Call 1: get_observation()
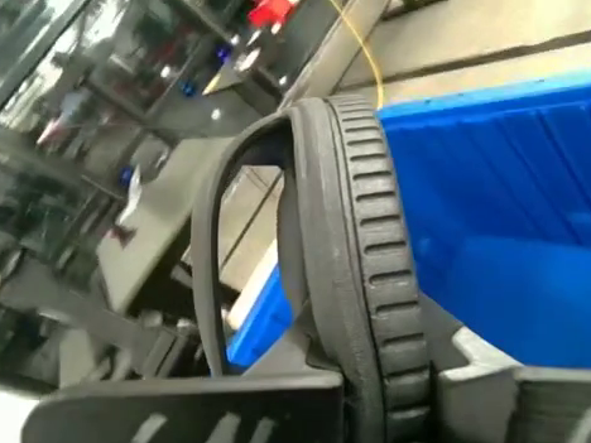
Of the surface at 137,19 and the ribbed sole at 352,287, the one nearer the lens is the ribbed sole at 352,287.
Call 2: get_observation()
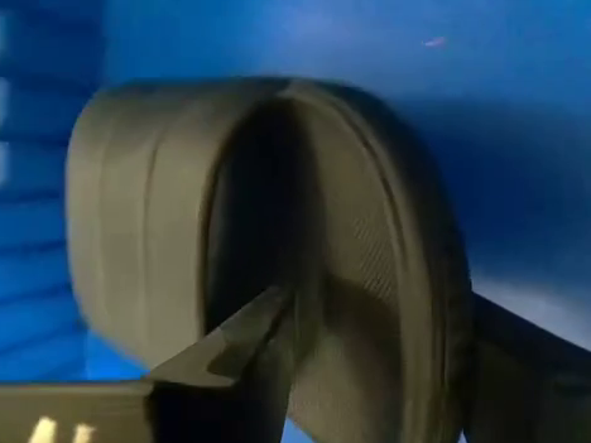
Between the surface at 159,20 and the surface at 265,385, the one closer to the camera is the surface at 265,385.
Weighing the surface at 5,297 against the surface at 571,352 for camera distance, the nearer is the surface at 571,352.
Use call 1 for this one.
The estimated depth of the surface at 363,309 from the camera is 2.6 inches.
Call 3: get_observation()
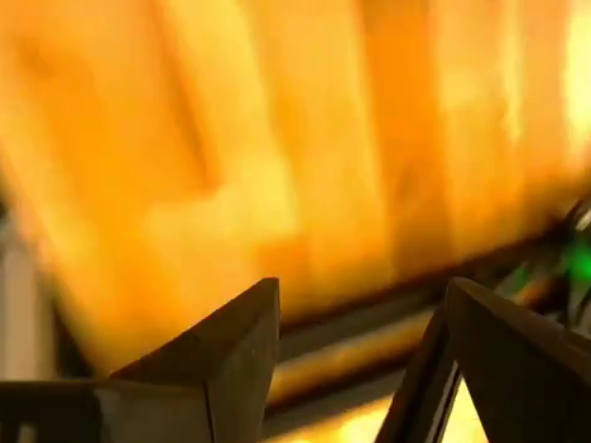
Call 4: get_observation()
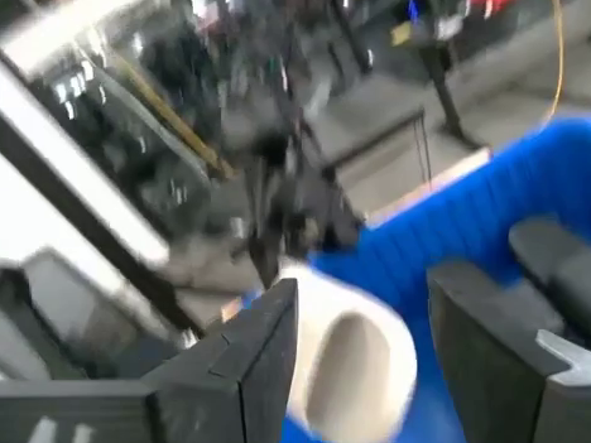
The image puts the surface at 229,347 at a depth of 2.7 inches.
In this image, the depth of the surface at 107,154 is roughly 152.8 inches.
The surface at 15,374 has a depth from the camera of 68.4 inches.
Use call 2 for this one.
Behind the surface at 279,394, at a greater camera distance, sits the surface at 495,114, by 2.9 inches.
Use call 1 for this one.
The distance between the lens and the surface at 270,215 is 116.0 inches.
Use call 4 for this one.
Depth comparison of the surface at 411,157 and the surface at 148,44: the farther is the surface at 148,44.
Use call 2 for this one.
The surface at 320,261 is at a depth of 4.2 inches.
